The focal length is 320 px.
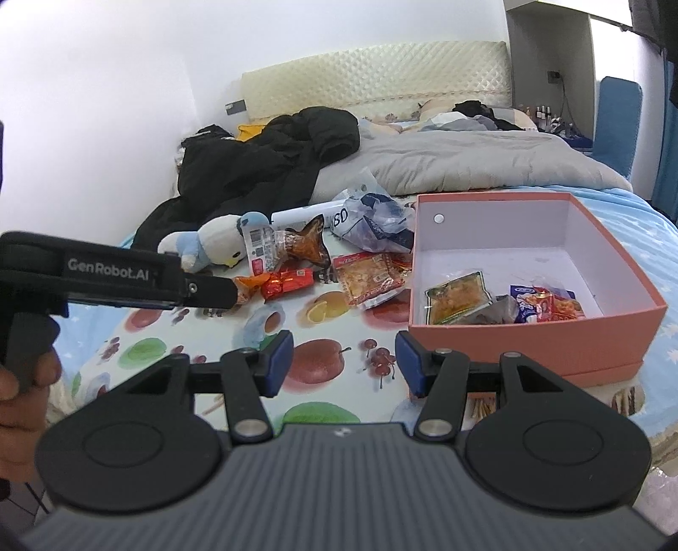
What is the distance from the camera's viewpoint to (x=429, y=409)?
6.4cm

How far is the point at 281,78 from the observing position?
1784mm

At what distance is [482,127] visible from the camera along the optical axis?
3.822 ft

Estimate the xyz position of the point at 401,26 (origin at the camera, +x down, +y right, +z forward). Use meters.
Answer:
(-1.507, 0.363, 1.566)

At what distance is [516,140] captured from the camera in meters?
0.943

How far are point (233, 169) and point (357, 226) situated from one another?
433 mm

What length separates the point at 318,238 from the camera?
593 mm

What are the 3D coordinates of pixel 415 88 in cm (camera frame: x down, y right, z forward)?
(-108.8, 44.0, 171.9)

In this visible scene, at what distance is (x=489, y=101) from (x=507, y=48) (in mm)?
412

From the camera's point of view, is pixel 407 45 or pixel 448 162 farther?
pixel 407 45

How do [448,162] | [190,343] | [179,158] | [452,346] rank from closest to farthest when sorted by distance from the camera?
[452,346]
[190,343]
[448,162]
[179,158]

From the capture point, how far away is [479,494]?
37 mm

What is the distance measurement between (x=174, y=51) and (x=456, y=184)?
7.211 feet

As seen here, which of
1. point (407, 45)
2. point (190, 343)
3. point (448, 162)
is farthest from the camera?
point (407, 45)

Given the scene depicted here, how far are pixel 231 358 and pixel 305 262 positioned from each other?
529mm

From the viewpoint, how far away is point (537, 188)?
72.3 centimetres

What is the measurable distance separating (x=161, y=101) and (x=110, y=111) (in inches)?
19.74

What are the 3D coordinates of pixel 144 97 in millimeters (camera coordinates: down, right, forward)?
(-1008, -1223, 1435)

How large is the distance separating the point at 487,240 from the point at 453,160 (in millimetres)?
366

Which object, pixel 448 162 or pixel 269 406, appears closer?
pixel 269 406

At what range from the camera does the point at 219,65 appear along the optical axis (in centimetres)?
183.0

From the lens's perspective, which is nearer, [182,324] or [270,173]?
[182,324]

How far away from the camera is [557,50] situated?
1356mm
